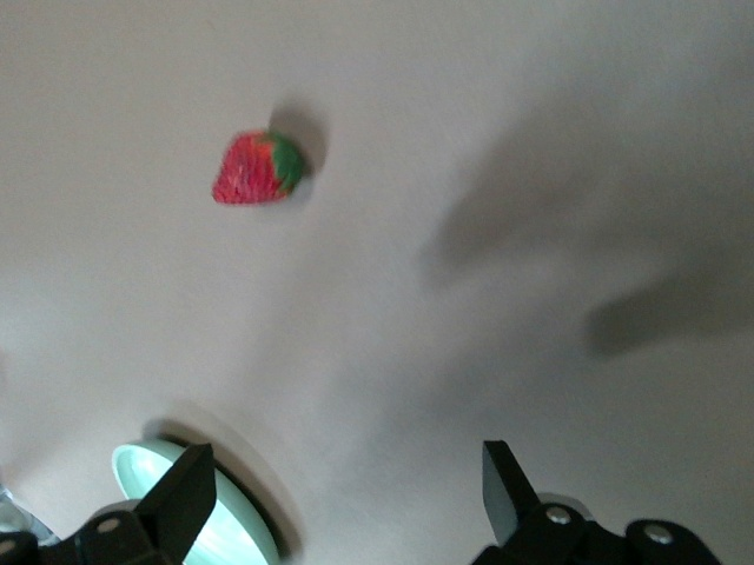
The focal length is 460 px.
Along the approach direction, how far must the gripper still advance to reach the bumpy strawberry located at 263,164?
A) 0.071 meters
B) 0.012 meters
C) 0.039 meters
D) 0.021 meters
C)
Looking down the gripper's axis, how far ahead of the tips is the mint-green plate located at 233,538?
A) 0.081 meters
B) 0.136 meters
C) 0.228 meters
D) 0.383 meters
C)
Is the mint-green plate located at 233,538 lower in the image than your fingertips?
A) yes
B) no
A)
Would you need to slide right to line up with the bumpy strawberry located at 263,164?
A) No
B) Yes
A)
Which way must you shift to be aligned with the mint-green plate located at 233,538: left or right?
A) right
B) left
B)
